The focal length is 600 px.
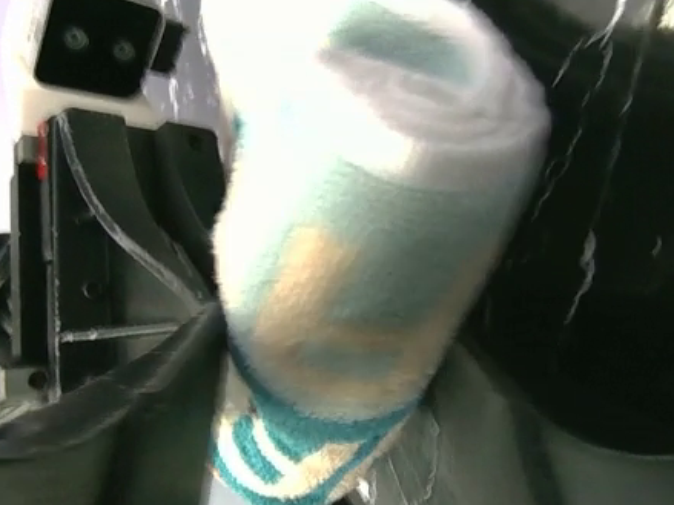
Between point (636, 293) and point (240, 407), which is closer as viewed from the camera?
point (636, 293)

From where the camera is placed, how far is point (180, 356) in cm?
10.7

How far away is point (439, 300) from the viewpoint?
108 mm

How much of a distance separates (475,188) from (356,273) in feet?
0.080

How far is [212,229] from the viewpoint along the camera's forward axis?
204mm

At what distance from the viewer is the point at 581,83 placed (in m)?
0.102

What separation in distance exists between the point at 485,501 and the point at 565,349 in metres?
0.039

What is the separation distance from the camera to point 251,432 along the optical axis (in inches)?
5.77

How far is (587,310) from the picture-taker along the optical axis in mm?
111

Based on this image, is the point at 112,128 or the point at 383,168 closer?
the point at 383,168

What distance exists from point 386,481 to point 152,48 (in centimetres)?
18.8

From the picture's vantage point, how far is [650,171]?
9.4 centimetres

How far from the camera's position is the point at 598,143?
101 mm

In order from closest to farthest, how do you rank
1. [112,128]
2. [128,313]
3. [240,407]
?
[240,407]
[128,313]
[112,128]

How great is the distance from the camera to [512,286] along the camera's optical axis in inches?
5.11

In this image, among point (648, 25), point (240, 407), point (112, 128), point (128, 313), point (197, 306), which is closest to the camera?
point (648, 25)

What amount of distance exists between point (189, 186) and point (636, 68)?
0.513 feet

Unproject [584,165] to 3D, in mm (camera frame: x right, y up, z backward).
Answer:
(43, 15, -105)

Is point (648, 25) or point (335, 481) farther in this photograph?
point (335, 481)

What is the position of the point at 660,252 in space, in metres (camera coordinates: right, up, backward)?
(0.051, 0.000, -0.095)

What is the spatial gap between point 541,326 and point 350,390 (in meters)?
0.041

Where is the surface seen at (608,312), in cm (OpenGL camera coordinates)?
(4.8, -1.1, -10.7)

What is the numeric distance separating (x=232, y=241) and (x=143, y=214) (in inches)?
3.47
